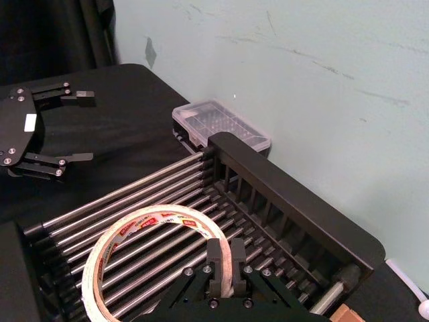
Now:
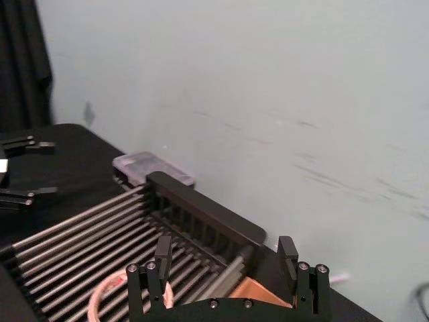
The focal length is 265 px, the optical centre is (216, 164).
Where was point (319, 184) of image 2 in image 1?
out of view
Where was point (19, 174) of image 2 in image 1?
[76, 122]
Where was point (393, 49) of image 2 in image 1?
out of view
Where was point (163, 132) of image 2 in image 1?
[234, 77]
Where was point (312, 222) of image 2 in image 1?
out of view
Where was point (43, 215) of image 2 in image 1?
[95, 172]
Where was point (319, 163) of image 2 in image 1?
out of view
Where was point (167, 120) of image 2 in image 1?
[240, 61]
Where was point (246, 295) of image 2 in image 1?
out of view
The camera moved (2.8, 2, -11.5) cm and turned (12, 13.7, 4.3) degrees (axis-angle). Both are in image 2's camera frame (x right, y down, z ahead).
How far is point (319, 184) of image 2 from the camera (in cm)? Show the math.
Match in image 1: out of view, so can't triangulate
Estimated depth ≈ 35.8 cm
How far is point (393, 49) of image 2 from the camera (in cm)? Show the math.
Match in image 1: out of view, so can't triangulate
Estimated depth ≈ 26.5 cm
